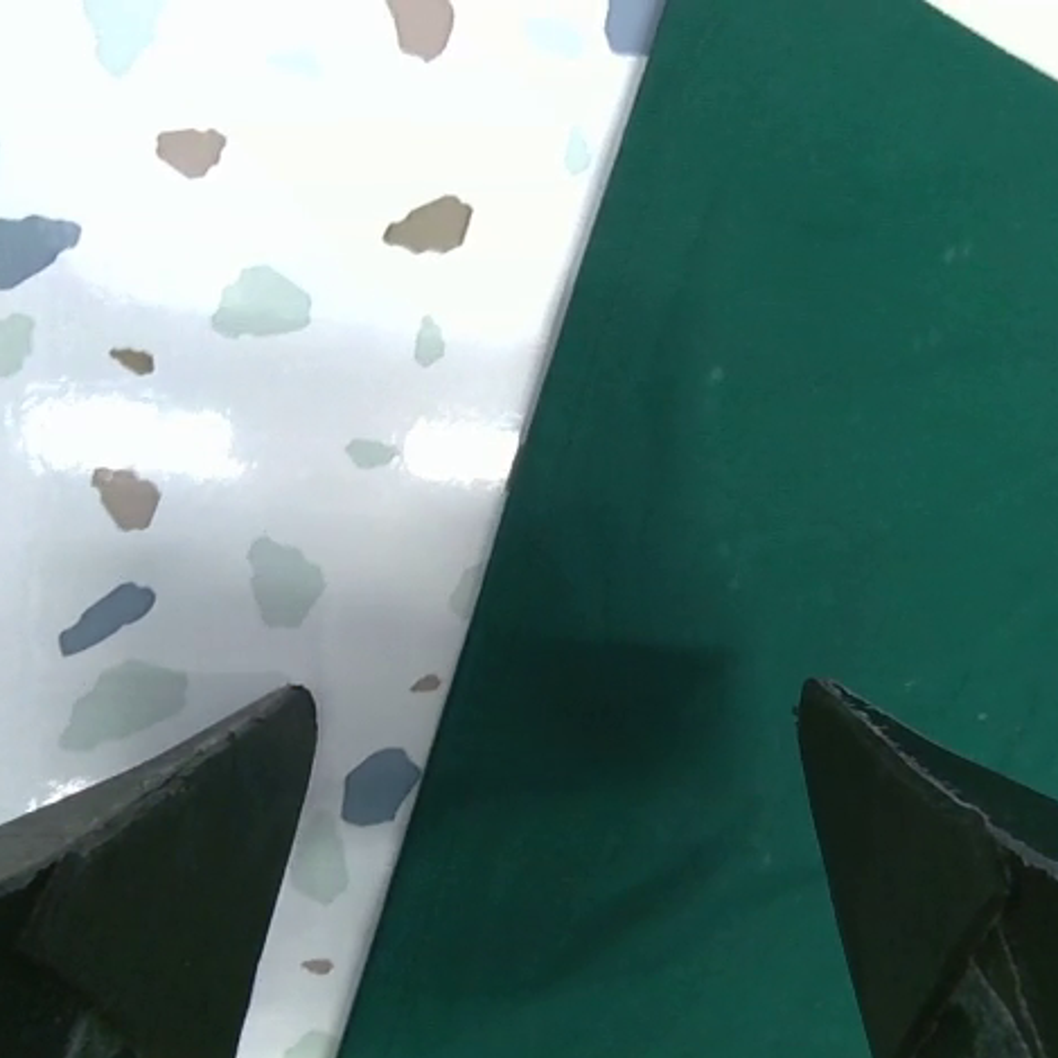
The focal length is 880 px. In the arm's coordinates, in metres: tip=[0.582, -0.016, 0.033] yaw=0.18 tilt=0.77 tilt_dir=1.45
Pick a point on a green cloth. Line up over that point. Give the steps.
Green cloth: at (923, 411)
Going straight down, the gripper lands at: (539, 673)
Gap right in the picture ~ 0.079 m
Gap up in the picture ~ 0.049 m
Picture right, in the arm's axes = (cos(yaw), sin(yaw)) = (cos(0.18), sin(0.18)) = (0.984, 0.179)
Picture up, in the arm's axes = (-sin(yaw), cos(yaw)) = (-0.179, 0.984)
Move = gap right * picture right + gap up * picture up = 0.079 * (0.984, 0.179) + 0.049 * (-0.179, 0.984) = (0.069, 0.062) m
Target = tip + move = (0.582, -0.016) + (0.069, 0.062) = (0.651, 0.046) m
Distance to move = sqrt(0.069**2 + 0.062**2) = 0.093 m
Lined up to begin with (within 0.02 m)? 0.093 >= 0.02, so no
